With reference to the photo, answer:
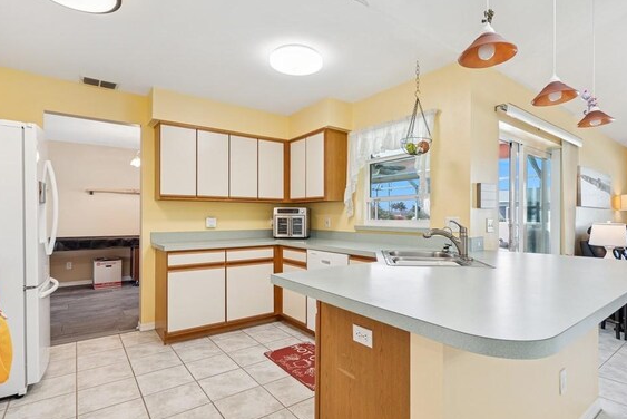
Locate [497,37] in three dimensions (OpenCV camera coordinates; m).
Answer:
(0.78, -0.73, 1.41)

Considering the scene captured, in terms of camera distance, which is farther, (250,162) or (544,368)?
(250,162)

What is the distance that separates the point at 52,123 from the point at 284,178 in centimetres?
324

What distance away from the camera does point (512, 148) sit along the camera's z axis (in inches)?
148

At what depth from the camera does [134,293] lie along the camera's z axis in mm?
5260

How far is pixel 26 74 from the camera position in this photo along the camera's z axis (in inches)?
123

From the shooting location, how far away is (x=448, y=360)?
1.03 m

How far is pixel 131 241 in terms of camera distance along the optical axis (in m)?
5.90

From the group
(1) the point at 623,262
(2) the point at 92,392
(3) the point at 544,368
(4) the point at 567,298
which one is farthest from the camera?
(2) the point at 92,392

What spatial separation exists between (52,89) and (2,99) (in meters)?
0.37

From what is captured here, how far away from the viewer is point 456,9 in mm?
2112

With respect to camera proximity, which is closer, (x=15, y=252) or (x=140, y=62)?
(x=15, y=252)

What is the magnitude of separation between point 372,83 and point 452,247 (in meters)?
1.73

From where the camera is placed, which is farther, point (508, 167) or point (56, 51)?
point (508, 167)

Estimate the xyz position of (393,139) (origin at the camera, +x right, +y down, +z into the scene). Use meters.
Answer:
(0.79, -0.67, 3.26)

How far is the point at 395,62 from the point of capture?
9.30 ft

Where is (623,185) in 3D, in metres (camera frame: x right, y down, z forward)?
(6.24, -0.48, 6.52)

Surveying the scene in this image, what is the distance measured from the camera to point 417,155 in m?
2.87

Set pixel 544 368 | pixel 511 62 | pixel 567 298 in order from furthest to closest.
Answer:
pixel 511 62 > pixel 544 368 > pixel 567 298

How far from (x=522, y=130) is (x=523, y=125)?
56mm

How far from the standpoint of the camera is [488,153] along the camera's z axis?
2842 millimetres

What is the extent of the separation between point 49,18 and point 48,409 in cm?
251

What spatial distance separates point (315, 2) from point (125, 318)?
390 centimetres
